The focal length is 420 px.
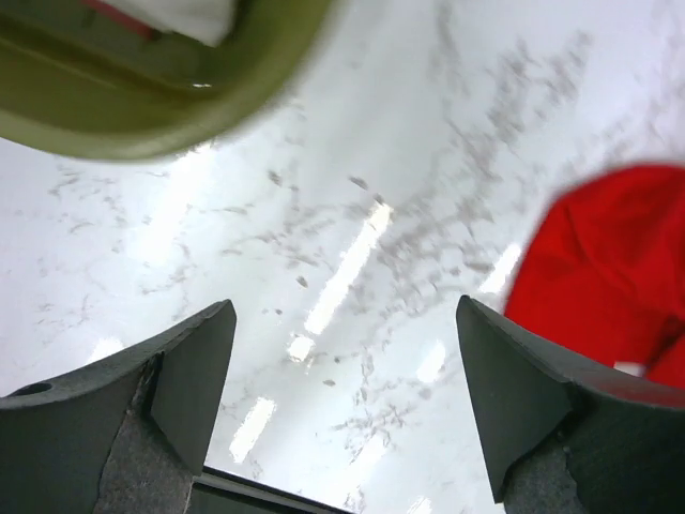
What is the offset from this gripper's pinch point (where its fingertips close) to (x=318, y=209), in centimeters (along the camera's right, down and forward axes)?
(-2.1, -5.6, 17.1)

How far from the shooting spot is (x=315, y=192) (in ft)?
1.035

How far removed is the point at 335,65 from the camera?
285 millimetres

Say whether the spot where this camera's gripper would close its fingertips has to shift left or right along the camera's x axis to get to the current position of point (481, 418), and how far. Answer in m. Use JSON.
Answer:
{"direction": "right", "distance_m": 0.041}

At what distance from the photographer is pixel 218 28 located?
0.225 meters

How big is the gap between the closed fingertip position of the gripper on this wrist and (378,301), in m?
0.210

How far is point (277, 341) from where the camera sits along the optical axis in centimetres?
35.9

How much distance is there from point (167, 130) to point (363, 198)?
0.202 metres

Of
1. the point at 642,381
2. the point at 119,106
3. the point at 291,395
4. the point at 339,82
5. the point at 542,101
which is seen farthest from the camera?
the point at 291,395

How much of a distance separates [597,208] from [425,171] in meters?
0.143

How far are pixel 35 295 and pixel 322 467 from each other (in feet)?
0.983

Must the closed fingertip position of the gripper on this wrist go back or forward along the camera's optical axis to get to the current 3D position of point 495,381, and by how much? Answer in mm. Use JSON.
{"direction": "back", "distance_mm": 38}

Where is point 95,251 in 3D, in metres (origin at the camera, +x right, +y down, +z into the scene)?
(-0.190, -0.006, 0.313)

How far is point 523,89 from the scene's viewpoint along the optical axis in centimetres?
30.5

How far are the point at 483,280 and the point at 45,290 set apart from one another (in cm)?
35.2

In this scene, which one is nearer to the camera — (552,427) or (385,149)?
(552,427)

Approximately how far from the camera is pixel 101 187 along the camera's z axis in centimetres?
29.6

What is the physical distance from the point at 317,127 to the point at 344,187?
1.88 inches

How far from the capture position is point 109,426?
0.074 metres

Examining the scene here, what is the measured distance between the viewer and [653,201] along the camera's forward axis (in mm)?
328

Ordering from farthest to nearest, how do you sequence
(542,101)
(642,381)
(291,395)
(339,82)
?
(291,395) > (542,101) > (339,82) > (642,381)

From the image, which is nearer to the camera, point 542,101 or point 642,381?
point 642,381

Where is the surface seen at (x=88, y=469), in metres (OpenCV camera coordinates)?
(-0.042, 0.034, 0.068)

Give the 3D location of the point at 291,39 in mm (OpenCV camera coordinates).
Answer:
(-18, -68, 129)

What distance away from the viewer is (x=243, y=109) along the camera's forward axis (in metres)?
0.134

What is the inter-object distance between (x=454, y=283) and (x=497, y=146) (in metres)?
0.116
